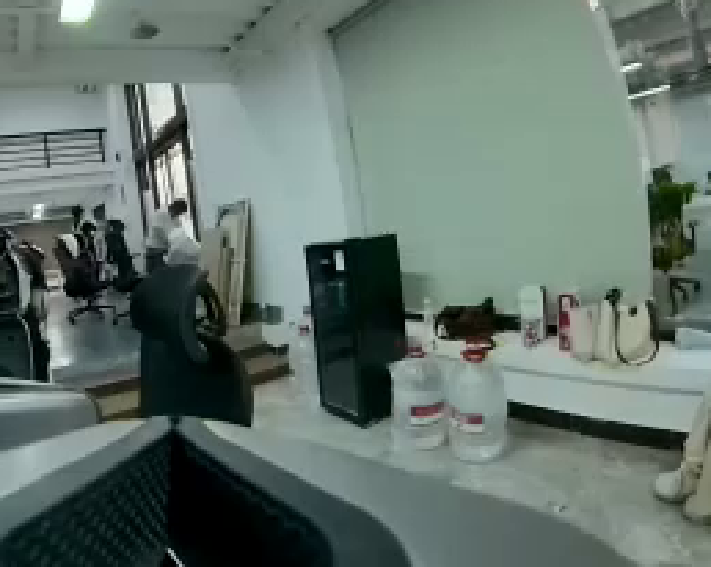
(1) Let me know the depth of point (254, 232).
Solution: It's 391 centimeters away.
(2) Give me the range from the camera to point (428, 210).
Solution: Its depth is about 276 centimeters.
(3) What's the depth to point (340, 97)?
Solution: Maybe 298 centimeters.
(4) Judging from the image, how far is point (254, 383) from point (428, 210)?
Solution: That's roughly 177 centimeters.
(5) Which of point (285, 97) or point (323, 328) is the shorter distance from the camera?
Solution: Looks like point (323, 328).
